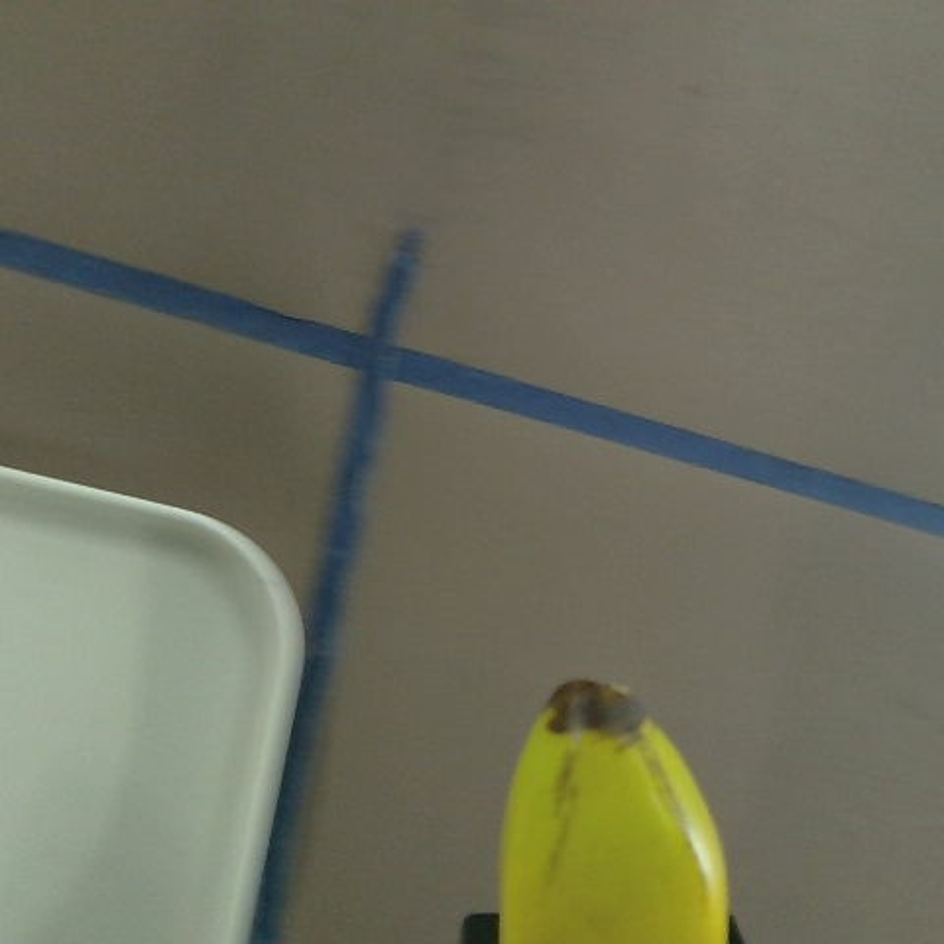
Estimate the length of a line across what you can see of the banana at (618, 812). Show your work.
Real size ≈ 2.8 cm
Edges: (506, 812), (708, 812)
Size in the image = 708 - 506 = 202 px
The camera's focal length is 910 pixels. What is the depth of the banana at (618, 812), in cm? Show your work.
Distance from the camera = focal length · real size / size in the image = 910 · 2.8 / 202 = 12.6 cm
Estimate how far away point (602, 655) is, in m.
0.28
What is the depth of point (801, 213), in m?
0.29
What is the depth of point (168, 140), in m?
0.25
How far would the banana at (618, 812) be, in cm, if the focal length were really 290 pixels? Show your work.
Distance from the camera = focal length · real size / size in the image = 290 · 2.8 / 202 = 4.0 cm
